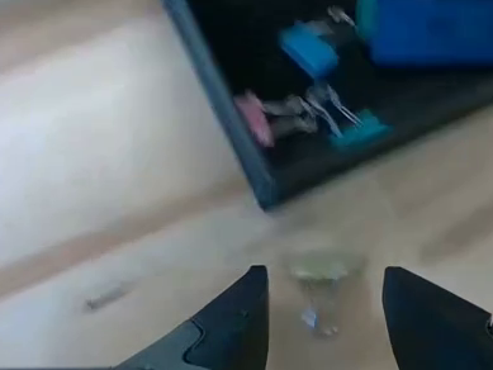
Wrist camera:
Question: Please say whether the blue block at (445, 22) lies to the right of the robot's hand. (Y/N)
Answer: Y

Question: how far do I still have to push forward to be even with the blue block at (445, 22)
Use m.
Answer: The blue block at (445, 22): 0.041 m.

